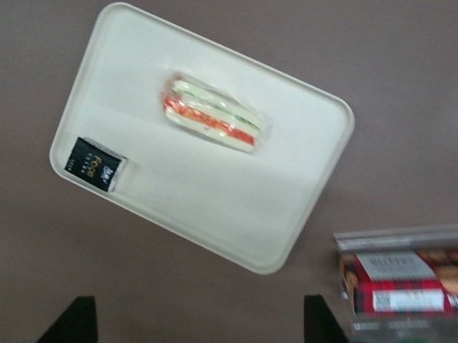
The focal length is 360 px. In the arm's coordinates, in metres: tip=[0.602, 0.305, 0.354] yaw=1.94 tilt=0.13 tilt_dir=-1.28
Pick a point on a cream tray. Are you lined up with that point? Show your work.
Cream tray: pixel (231, 205)
Where the gripper would land: (253, 184)
Error right in the picture ≈ -0.033 m
Error up in the picture ≈ -0.029 m
Picture right, in the arm's axes = (cos(yaw), sin(yaw)) = (cos(1.94), sin(1.94)) = (-0.361, 0.933)
Picture up, in the arm's axes = (-sin(yaw), cos(yaw)) = (-0.933, -0.361)
Move = error right · picture right + error up · picture up = -0.033 · (-0.361, 0.933) + (-0.029) · (-0.933, -0.361) = (0.039, -0.020) m
Target = tip + move = (0.602, 0.305) + (0.039, -0.020) = (0.641, 0.285) m
Length of the move = √(0.039² + (-0.020)²) = 0.044 m
Lined up (within 0.02 m)? 0.044 ≥ 0.02, so no
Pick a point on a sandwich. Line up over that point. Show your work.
Sandwich: pixel (211, 115)
Where the gripper would land: (253, 184)
Error right in the picture ≈ -0.047 m
Error up in the picture ≈ 0.095 m
Picture right, in the arm's axes = (cos(yaw), sin(yaw)) = (cos(1.94), sin(1.94)) = (-0.361, 0.933)
Picture up, in the arm's axes = (-sin(yaw), cos(yaw)) = (-0.933, -0.361)
Move = error right · picture right + error up · picture up = -0.047 · (-0.361, 0.933) + 0.095 · (-0.933, -0.361) = (-0.072, -0.078) m
Target = tip + move = (0.602, 0.305) + (-0.072, -0.078) = (0.530, 0.227) m
Length of the move = √((-0.072)² + (-0.078)²) = 0.106 m
Lined up before the move (within 0.02 m)? 0.106 ≥ 0.02, so no
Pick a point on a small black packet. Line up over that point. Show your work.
Small black packet: pixel (95, 164)
Where the gripper would land: (253, 184)
Error right in the picture ≈ -0.220 m
Error up in the picture ≈ 0.035 m
Picture right, in the arm's axes = (cos(yaw), sin(yaw)) = (cos(1.94), sin(1.94)) = (-0.361, 0.933)
Picture up, in the arm's axes = (-sin(yaw), cos(yaw)) = (-0.933, -0.361)
Move = error right · picture right + error up · picture up = -0.220 · (-0.361, 0.933) + 0.035 · (-0.933, -0.361) = (0.047, -0.218) m
Target = tip + move = (0.602, 0.305) + (0.047, -0.218) = (0.649, 0.087) m
Length of the move = √(0.047² + (-0.218)²) = 0.223 m
Lined up before the move (within 0.02 m)? 0.223 ≥ 0.02, so no
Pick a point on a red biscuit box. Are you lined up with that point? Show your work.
Red biscuit box: pixel (433, 281)
Where the gripper would land: (253, 184)
Error right in the picture ≈ 0.201 m
Error up in the picture ≈ -0.093 m
Picture right, in the arm's axes = (cos(yaw), sin(yaw)) = (cos(1.94), sin(1.94)) = (-0.361, 0.933)
Picture up, in the arm's axes = (-sin(yaw), cos(yaw)) = (-0.933, -0.361)
Move = error right · picture right + error up · picture up = 0.201 · (-0.361, 0.933) + (-0.093) · (-0.933, -0.361) = (0.014, 0.221) m
Target = tip + move = (0.602, 0.305) + (0.014, 0.221) = (0.616, 0.526) m
Length of the move = √(0.014² + 0.221²) = 0.221 m
Lined up (within 0.02 m)? 0.221 ≥ 0.02, so no
